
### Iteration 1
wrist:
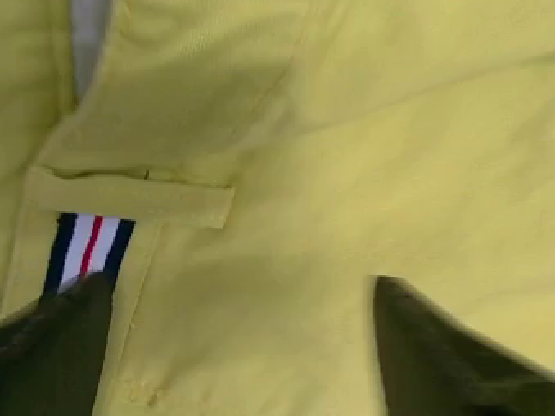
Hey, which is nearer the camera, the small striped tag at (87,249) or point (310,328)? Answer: The small striped tag at (87,249).

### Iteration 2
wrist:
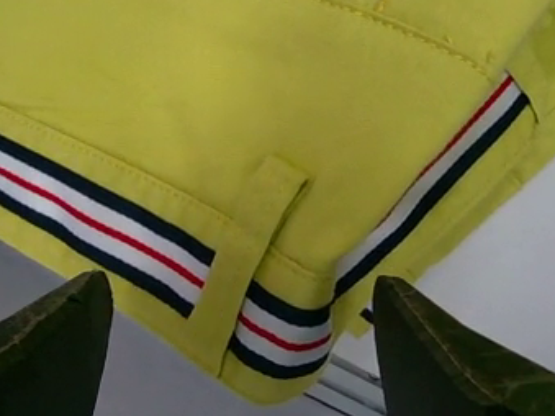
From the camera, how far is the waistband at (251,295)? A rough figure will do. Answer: About 14 cm.
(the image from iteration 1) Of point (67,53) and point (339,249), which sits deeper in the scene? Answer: Point (339,249).
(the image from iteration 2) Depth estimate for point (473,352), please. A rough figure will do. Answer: About 10 cm.
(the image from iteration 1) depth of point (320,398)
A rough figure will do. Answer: About 22 cm.
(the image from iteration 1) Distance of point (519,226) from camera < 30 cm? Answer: Yes.
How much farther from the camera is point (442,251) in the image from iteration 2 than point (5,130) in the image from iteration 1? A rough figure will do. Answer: 11 cm.
